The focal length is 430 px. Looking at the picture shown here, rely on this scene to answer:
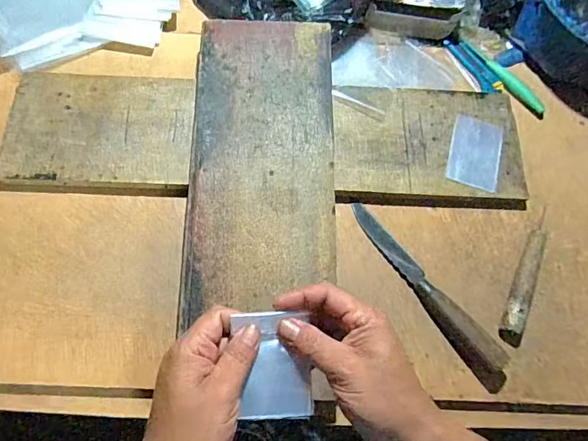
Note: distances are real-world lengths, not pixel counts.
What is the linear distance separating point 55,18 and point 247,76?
328mm

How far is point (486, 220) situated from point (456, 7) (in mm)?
310

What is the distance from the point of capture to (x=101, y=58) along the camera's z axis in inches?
23.57

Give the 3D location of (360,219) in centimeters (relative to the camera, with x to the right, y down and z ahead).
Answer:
(8.5, -0.3, 58.6)

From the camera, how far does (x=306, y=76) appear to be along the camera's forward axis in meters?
0.57

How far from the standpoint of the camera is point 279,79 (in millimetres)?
568

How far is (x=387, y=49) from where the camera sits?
67.9cm

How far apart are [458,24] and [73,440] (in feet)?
2.65

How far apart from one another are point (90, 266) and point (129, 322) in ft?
0.28

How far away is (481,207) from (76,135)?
0.56 metres

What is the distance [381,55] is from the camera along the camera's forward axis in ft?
2.21

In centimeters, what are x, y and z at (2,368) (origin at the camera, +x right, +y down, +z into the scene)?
(-33.6, 17.1, 46.6)

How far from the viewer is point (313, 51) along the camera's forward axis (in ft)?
1.91

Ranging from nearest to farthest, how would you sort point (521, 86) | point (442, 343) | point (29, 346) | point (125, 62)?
point (29, 346) < point (442, 343) < point (125, 62) < point (521, 86)

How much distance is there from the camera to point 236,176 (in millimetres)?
527

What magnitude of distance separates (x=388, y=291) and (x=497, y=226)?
17.9cm

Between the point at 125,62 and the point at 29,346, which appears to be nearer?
the point at 29,346

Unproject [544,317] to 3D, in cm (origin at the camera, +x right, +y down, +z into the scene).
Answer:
(30.3, 11.6, 58.3)

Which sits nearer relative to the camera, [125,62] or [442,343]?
[442,343]

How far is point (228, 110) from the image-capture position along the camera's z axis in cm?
54.5

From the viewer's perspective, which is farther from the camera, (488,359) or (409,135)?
(409,135)

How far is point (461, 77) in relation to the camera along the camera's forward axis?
67.9cm

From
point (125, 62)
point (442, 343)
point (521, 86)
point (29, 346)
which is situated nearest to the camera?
point (29, 346)
